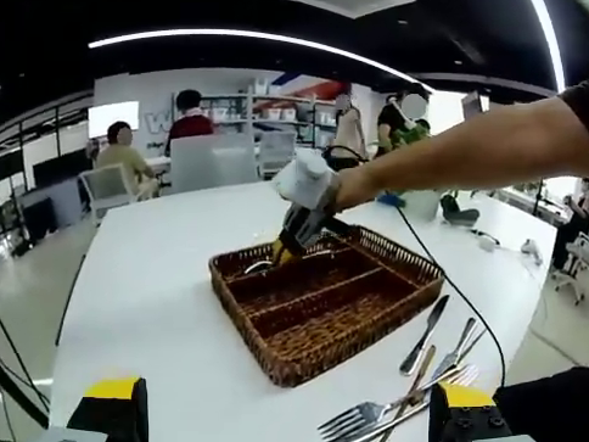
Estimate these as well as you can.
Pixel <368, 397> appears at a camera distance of 0.22 m.
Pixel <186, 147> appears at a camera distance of 1.17 m.
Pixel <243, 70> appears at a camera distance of 4.64 m.
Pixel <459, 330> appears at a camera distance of 0.32 m.
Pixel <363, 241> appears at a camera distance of 0.57 m.
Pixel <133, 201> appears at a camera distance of 1.77 m.
